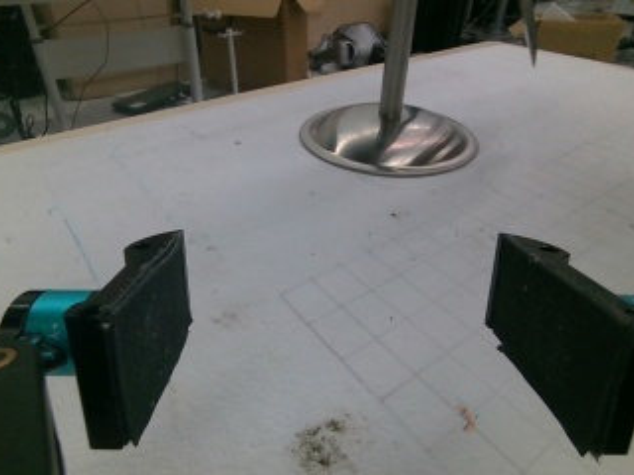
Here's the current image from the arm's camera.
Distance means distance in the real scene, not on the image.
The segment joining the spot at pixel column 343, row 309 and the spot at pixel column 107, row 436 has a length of 0.15 m.
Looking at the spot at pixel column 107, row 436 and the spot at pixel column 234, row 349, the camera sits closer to the spot at pixel column 107, row 436.
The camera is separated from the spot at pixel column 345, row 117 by 0.38 m.
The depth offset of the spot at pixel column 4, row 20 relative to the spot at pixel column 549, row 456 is 1.91 m.
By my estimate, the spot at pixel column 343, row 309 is 0.21 m from the camera.
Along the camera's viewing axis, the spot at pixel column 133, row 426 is 0.07 m out.
